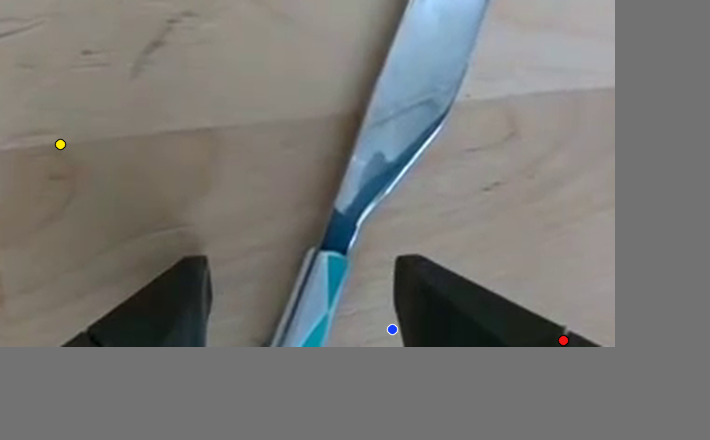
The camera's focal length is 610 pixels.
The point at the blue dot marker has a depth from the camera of 5.1 inches.
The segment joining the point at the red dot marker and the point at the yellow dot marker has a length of 3.1 inches.
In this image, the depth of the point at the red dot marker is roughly 2.9 inches.
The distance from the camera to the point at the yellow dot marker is 3.8 inches.
